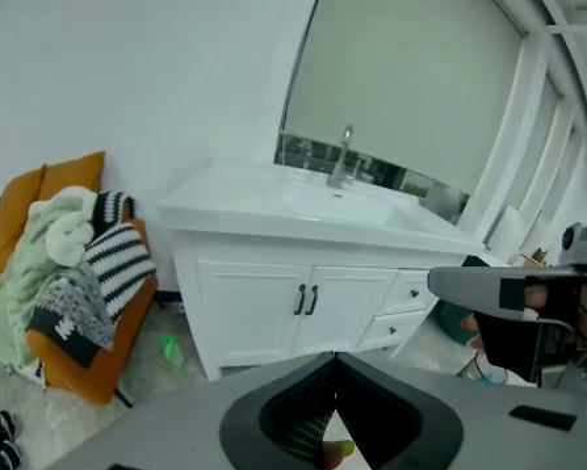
**Question:** Which is the more faraway one, the point at (460, 221) or the point at (452, 146)?
**Answer:** The point at (460, 221).

**Question:** What's the z-distance of the point at (466, 134) from the camera? No need to be exact.
**Answer:** 1.00 metres.

**Question:** Find the distance between the point at (385, 263) and the camera. No need to be exact.
**Answer:** 0.55 metres.

**Question:** the depth at the point at (427, 196)? No need to be exact.
**Answer:** 1.36 metres.

**Question:** What's the spatial distance between the point at (452, 146) and the point at (440, 167)? No need to be exact.
**Answer:** 0.17 metres.

